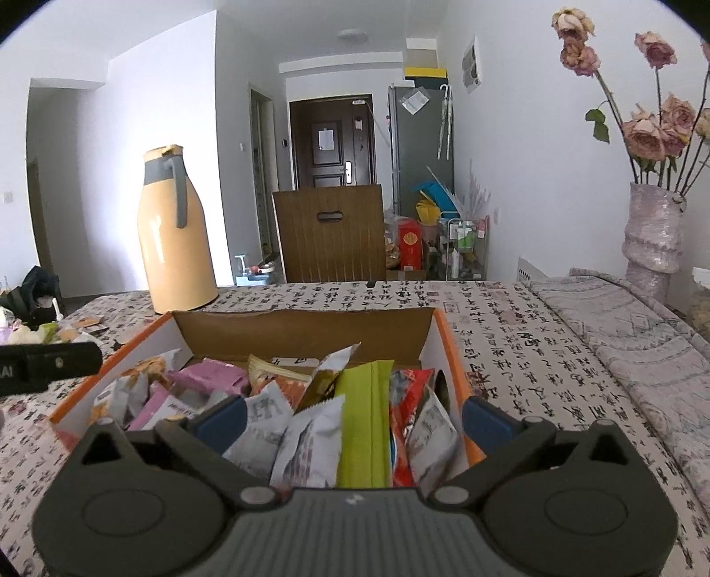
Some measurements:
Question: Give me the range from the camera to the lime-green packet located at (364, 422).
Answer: About 0.21 m

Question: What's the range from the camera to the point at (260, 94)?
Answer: About 3.08 m

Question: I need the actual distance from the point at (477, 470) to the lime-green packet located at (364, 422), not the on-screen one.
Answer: About 0.16 m

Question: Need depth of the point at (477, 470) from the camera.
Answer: About 0.06 m

